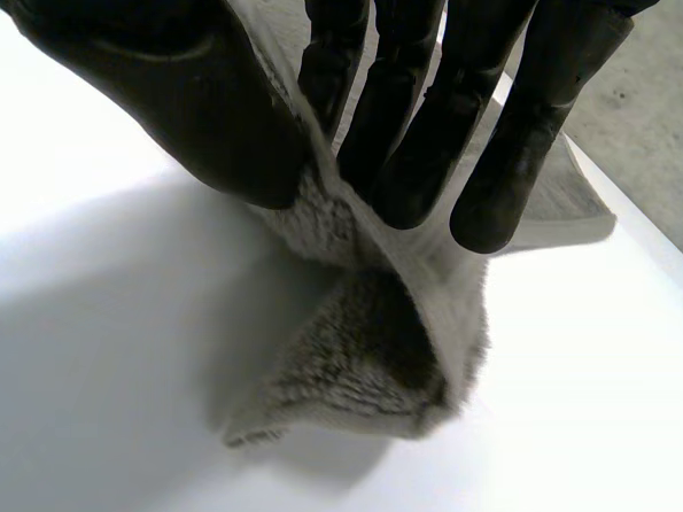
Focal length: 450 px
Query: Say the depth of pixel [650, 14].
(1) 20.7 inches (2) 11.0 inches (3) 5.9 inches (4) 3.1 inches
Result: 1
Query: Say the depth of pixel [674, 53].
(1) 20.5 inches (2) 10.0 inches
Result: 1
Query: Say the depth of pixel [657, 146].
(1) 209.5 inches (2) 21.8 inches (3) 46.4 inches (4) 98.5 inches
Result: 2
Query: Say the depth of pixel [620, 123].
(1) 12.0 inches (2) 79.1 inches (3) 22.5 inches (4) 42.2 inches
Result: 3
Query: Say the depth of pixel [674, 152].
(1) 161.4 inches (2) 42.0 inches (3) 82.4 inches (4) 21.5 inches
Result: 4
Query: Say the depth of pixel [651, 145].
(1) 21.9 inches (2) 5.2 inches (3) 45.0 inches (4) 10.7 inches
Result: 1
